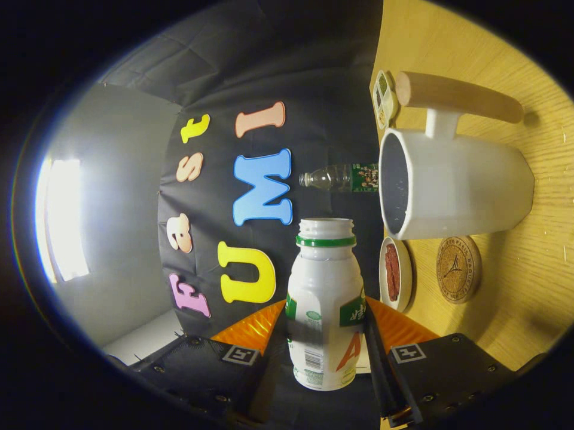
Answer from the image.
Input: Point to a white bottle. Write "missing" for anything that's not in the picture.
Output: x=324, y=304
Input: Give a pixel on a round cork coaster, and its distance along the optical axis in metres. Write "missing" for anything that's not in the picture.
Output: x=458, y=269, 0.105 m
Input: Find the white cup. Give the pixel, then the depth in metres. Write "missing" for anything that's not in the picture.
Output: x=454, y=188, 0.056 m
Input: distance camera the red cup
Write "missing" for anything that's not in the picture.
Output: missing
